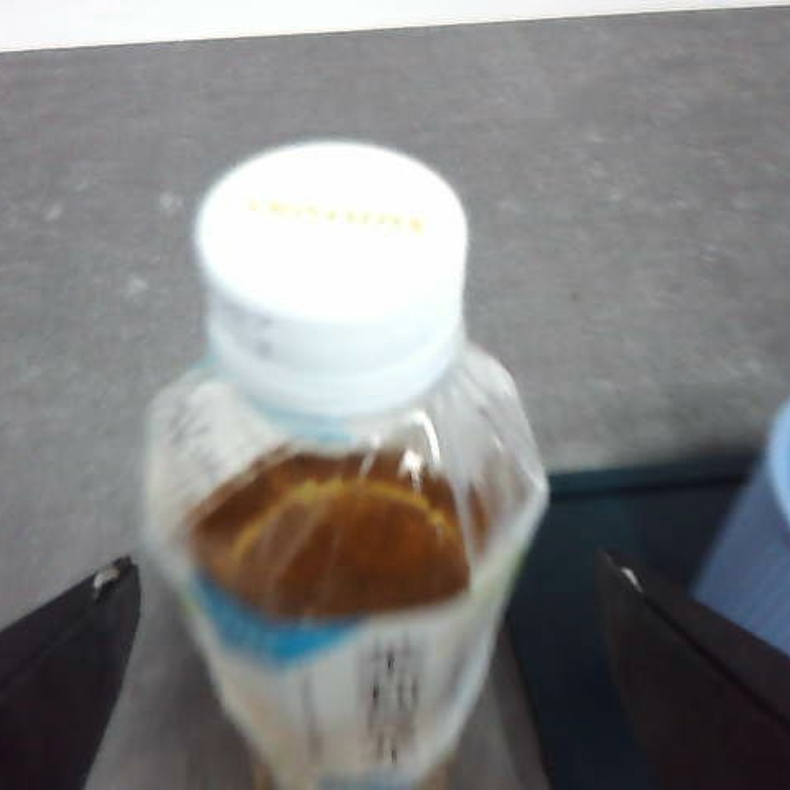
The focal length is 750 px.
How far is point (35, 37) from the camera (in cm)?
53.7
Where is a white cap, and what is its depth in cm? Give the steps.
Pixel: (333, 231)
Edge pixels: (331, 142), (331, 420)
Span in the image = 420 - 142 = 278 px
True span: about 3.8 cm
Depth = focal length * true span / span in the image = 750 * 3.8 / 278 = 10.3 cm
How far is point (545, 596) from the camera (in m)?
0.281
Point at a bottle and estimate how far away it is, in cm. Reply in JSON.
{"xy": [333, 545], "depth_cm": 10.6}
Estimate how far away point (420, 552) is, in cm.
10.9
